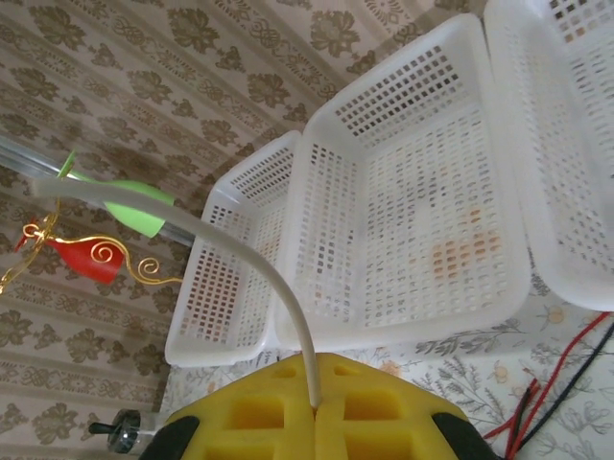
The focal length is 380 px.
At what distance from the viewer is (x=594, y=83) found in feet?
1.208

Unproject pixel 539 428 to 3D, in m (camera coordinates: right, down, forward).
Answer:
(0.180, 0.156, 0.290)

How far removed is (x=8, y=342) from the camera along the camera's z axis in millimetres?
670

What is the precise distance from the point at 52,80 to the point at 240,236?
404 mm

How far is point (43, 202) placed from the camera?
2.549 ft

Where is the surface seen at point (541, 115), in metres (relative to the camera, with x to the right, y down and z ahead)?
(0.204, -0.101, 0.327)

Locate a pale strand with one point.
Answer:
[304, 331]

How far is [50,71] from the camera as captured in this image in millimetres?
592

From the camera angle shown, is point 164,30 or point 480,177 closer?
point 480,177

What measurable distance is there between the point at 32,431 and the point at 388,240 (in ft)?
2.318

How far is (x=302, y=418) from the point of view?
63mm

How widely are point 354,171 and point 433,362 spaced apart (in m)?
0.297

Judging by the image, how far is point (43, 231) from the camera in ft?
1.937

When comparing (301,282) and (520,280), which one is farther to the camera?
(301,282)

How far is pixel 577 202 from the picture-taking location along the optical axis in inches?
11.71

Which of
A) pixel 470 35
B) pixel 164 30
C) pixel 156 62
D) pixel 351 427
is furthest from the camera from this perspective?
pixel 156 62

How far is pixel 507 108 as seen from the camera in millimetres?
311

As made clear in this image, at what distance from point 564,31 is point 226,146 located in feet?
1.760
